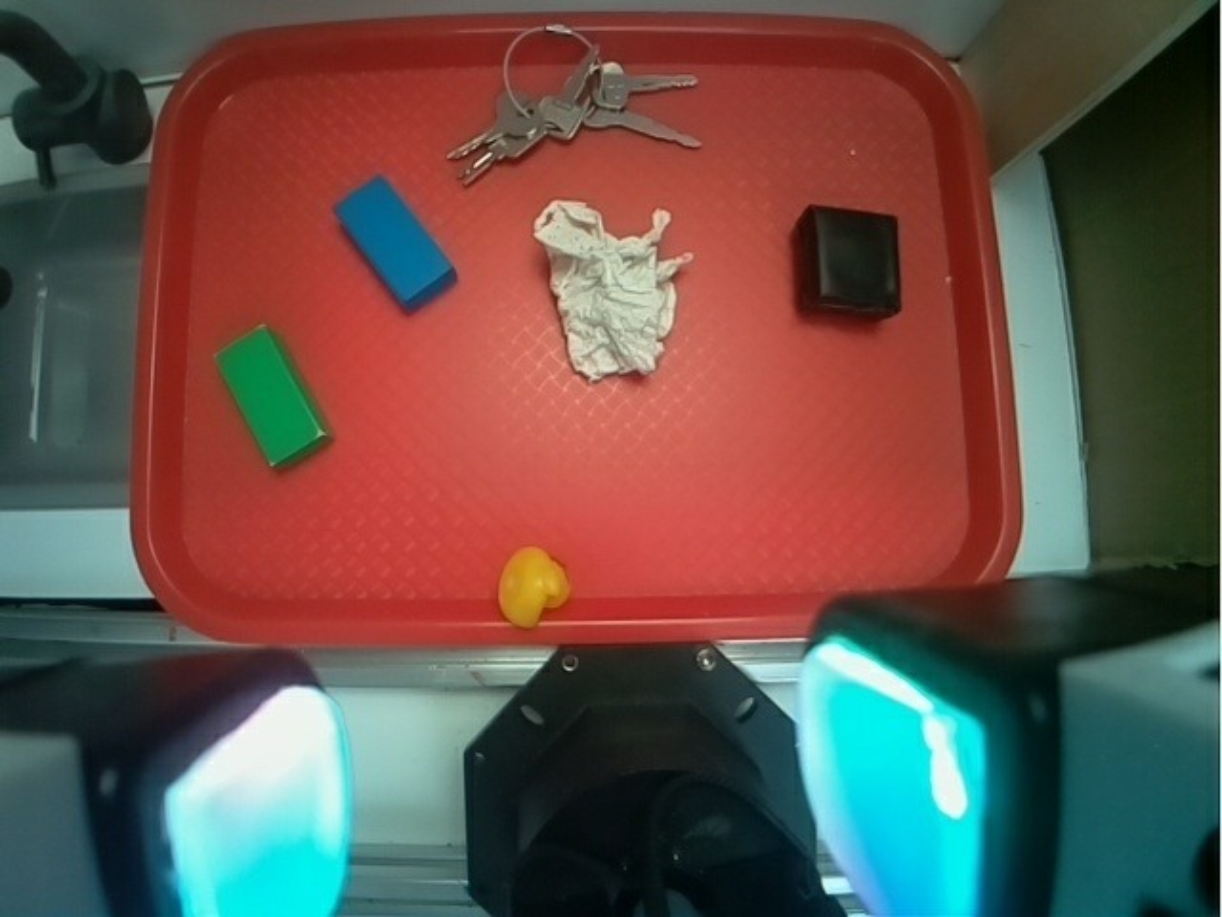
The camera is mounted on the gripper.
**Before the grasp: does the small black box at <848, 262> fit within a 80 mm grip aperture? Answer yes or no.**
yes

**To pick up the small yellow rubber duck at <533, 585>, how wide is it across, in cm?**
Maybe 3.3 cm.

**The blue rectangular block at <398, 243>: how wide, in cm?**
I'd put it at 2.9 cm.

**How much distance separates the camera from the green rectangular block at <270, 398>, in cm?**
Around 28.0 cm.

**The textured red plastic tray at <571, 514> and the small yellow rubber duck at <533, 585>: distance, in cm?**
Close to 4.0 cm.

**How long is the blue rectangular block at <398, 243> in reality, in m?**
About 0.061 m.

